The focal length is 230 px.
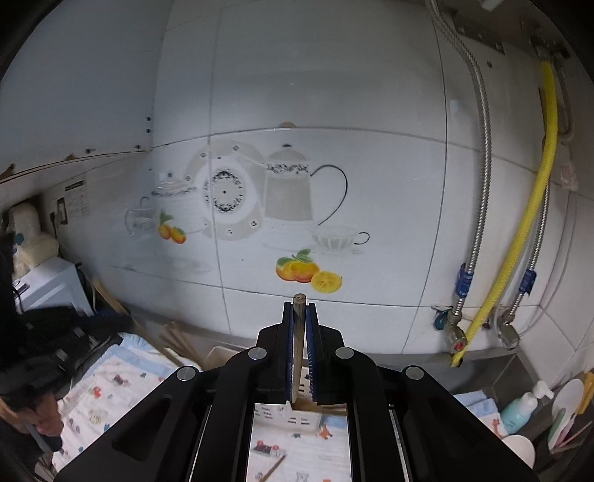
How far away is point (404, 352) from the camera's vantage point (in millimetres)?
361

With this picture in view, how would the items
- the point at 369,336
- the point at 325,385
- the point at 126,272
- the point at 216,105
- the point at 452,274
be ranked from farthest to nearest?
the point at 126,272 > the point at 369,336 > the point at 452,274 > the point at 216,105 > the point at 325,385

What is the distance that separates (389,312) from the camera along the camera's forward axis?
0.34 metres

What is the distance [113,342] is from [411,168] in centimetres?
80.1

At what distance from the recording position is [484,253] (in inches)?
10.43

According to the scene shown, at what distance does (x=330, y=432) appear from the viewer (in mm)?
317

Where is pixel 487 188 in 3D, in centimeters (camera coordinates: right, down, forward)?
(23.1, -7.7, 19.6)

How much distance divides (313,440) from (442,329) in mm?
299

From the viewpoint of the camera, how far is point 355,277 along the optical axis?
0.33 metres

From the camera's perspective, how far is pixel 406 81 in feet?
0.69

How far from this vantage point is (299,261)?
0.33 m

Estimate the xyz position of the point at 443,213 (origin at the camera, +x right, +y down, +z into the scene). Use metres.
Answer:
(0.202, -0.054, 0.264)

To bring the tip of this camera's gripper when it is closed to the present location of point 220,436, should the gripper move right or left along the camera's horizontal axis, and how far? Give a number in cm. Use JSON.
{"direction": "left", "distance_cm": 2.0}

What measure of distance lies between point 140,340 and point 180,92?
0.54 meters

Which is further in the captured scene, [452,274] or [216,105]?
[452,274]

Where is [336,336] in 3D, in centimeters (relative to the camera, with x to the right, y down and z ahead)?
(1.8, 3.7, 9.4)

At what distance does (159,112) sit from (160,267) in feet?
0.96

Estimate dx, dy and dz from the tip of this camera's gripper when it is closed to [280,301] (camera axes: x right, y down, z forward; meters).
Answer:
(-0.027, 0.044, 0.238)

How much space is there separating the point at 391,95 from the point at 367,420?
0.32m

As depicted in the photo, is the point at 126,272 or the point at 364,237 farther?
the point at 126,272

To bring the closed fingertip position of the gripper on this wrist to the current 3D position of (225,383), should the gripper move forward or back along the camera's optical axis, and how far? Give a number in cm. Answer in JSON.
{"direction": "back", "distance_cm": 6.8}

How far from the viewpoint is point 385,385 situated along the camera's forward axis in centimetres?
6.5

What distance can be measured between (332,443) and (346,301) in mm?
265

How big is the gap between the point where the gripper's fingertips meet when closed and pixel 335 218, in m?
0.20

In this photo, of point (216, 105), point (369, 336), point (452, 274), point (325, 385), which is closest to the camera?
point (325, 385)

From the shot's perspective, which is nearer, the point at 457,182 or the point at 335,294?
the point at 457,182

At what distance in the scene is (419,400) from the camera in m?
0.05
